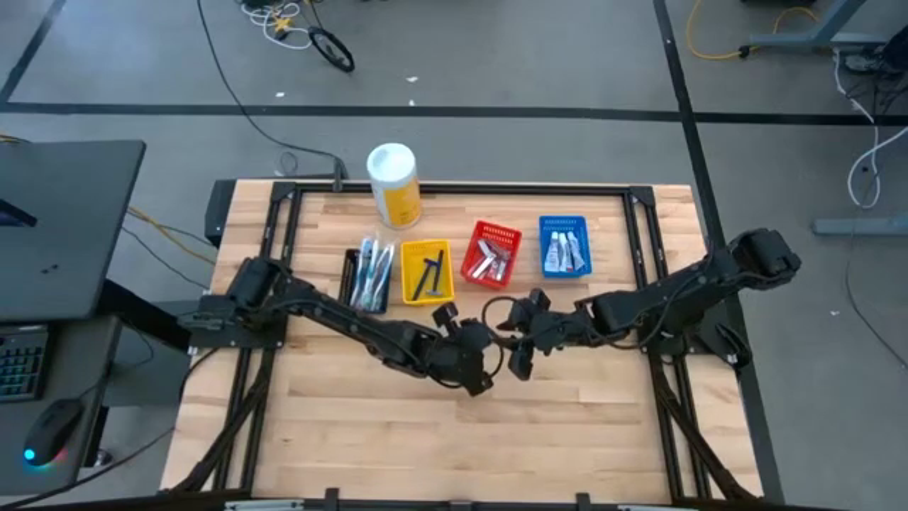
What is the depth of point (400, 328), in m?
0.736
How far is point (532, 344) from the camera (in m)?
0.853
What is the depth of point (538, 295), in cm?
89.5
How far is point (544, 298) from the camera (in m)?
0.903
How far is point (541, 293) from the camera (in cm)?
89.9
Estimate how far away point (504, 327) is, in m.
0.933
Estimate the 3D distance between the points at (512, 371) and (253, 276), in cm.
46.8
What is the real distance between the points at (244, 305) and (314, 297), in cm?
10.2
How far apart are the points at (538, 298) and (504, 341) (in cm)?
10.7
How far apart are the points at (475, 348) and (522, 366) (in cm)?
9.2
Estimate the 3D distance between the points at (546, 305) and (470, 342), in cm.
19.3
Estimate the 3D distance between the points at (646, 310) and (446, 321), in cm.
36.0
